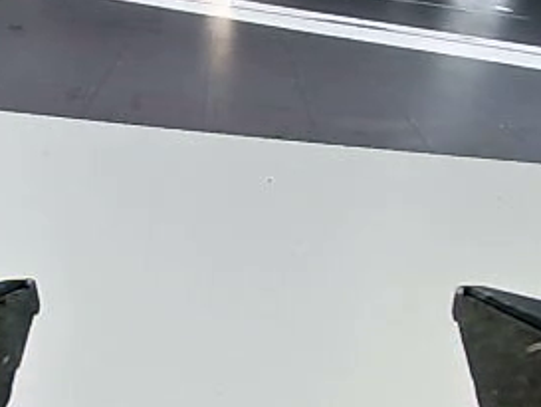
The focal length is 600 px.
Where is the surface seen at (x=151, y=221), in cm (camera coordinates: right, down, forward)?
(-6.2, 1.0, 31.1)

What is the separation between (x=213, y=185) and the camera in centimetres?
35.0

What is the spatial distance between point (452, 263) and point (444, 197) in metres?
0.073

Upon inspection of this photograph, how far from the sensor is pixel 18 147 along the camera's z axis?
36.1cm

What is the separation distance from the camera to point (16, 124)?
38.6 centimetres

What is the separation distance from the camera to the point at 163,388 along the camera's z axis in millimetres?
210

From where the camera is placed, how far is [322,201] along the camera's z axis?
35.0 cm

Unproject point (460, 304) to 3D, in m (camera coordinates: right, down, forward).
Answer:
(0.034, 0.018, 0.105)

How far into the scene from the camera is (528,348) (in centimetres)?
7.6

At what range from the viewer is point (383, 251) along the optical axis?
0.313 m

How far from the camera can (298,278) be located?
0.281 m

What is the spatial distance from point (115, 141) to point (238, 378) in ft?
0.697

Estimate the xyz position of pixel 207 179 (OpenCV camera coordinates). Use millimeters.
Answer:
(-38, -14, 357)

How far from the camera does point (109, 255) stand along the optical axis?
279 mm

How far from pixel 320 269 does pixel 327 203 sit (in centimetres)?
7.0
